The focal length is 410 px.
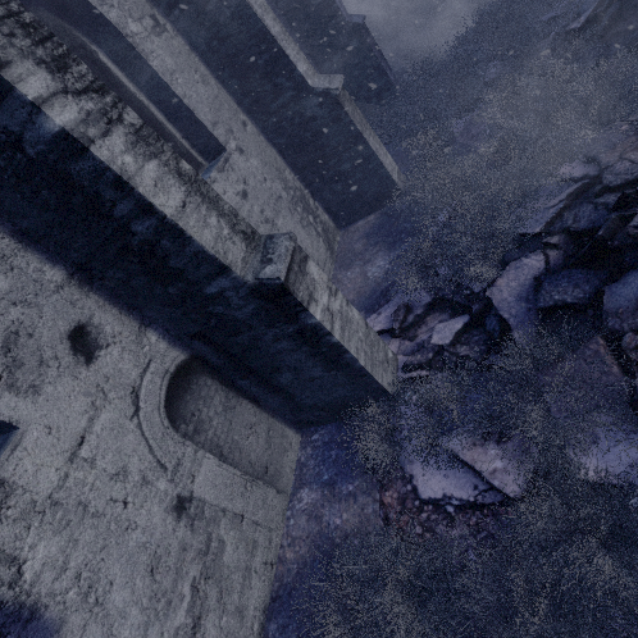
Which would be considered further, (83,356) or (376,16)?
(376,16)

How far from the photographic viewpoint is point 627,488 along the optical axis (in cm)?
272

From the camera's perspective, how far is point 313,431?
5.20 metres

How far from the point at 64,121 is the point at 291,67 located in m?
4.40

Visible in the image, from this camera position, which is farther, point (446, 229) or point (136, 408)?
point (446, 229)

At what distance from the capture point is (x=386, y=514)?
3.92 m

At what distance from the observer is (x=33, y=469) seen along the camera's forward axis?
9.69 feet

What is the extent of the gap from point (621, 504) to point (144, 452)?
3.57m

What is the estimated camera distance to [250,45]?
587 centimetres

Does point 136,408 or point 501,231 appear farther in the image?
point 501,231

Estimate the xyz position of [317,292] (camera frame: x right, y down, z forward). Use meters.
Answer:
(-0.01, -0.25, 3.80)

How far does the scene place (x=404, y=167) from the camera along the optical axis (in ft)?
26.5

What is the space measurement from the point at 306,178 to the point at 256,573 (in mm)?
6023

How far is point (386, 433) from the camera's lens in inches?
169

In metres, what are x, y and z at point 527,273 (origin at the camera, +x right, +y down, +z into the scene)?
(2.07, -0.45, 4.00)

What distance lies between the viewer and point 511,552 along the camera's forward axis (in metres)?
3.00

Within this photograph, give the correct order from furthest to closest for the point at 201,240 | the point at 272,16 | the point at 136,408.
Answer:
the point at 272,16, the point at 136,408, the point at 201,240

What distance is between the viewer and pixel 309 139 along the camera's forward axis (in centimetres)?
681

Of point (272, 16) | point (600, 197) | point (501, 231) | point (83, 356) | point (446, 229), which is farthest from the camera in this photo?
point (272, 16)

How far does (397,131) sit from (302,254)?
19.6 feet

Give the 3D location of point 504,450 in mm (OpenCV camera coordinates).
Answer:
(1516, 1067, 3344)

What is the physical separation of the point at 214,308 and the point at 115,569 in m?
2.14

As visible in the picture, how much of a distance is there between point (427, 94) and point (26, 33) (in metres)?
7.90
